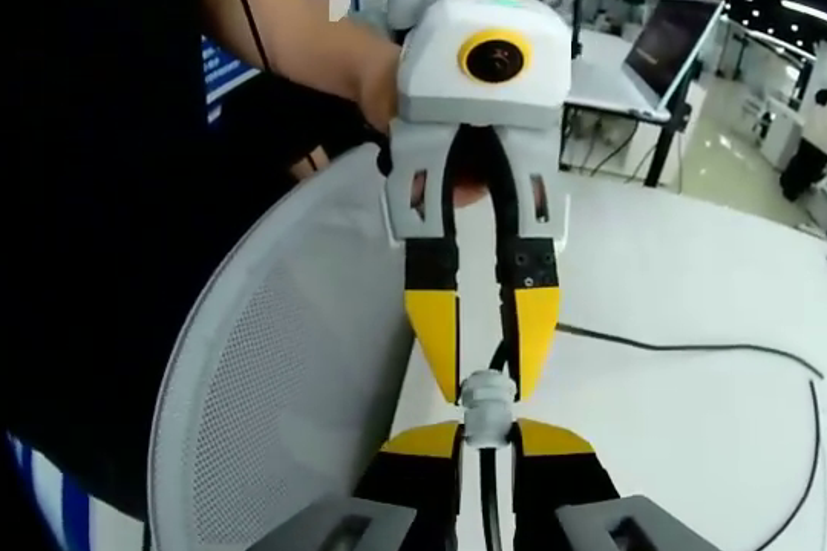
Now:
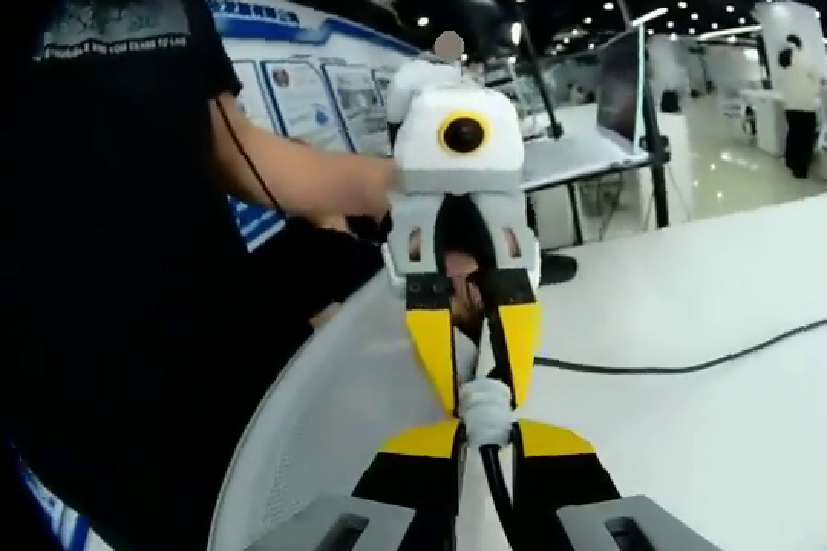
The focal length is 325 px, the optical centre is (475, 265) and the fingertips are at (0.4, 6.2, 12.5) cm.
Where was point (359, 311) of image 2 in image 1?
[323, 197]
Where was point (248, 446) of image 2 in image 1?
[193, 332]
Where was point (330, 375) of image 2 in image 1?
[285, 260]
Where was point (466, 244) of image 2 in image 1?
[479, 173]
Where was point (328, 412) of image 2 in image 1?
[278, 300]
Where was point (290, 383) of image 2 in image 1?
[240, 264]
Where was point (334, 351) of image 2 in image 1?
[292, 233]
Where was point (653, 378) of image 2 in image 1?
[616, 346]
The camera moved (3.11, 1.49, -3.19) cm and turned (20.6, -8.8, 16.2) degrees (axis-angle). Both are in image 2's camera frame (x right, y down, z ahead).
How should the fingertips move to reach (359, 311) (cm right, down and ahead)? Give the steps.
Same point in image 1: (323, 197)
Lens distortion: too large to triangulate
Depth by eye ≈ 33.4 cm
Right of the camera ≈ -12.6 cm
Down from the camera ≈ 5.0 cm
Offset = (right, down, depth) − fingertips = (-12.6, 5.0, 33.4) − (0.4, 6.2, 12.5) = (-13.0, -1.2, 20.9) cm
Between the fingers? no
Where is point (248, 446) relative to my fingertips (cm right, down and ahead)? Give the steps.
Same point in image 1: (193, 332)
Lens distortion: too large to triangulate
Depth by eye ≈ 17.1 cm
Right of the camera ≈ -17.1 cm
Down from the camera ≈ 13.6 cm
Offset = (right, down, depth) − fingertips = (-17.1, 13.6, 17.1) − (0.4, 6.2, 12.5) = (-17.5, 7.4, 4.6) cm
Between the fingers? no
